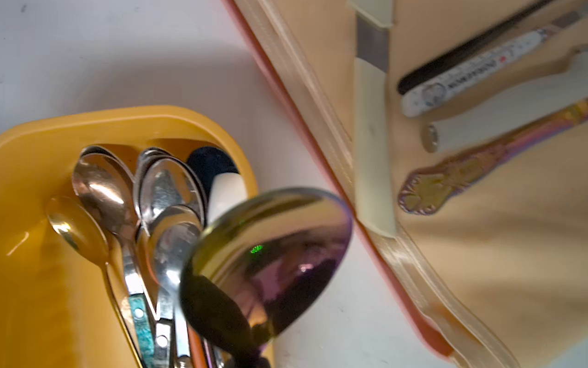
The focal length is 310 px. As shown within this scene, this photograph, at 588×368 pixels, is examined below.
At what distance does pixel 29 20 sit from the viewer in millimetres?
197

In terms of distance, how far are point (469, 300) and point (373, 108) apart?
0.123 m

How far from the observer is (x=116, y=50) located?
20.2 centimetres

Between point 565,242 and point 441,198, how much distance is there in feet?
0.229

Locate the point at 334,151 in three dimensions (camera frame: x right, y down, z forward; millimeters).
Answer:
(24, -19, 212)

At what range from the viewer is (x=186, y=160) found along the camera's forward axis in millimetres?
190

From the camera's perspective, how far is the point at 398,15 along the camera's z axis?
0.207 metres

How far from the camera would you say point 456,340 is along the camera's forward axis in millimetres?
196

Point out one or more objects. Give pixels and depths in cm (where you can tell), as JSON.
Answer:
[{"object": "spoon", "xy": [269, 266]}, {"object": "storage box", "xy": [25, 305], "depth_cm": 17.0}]

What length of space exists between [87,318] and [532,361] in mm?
279

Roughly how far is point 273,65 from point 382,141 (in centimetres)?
8.3

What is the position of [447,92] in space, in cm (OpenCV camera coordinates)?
(8.7, -5.0, 20.4)

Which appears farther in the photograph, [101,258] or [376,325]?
[376,325]

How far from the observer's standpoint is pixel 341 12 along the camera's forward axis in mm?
204

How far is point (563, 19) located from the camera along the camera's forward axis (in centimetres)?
21.5

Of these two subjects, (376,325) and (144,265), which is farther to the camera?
(376,325)

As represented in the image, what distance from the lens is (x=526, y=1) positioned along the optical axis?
8.39 inches
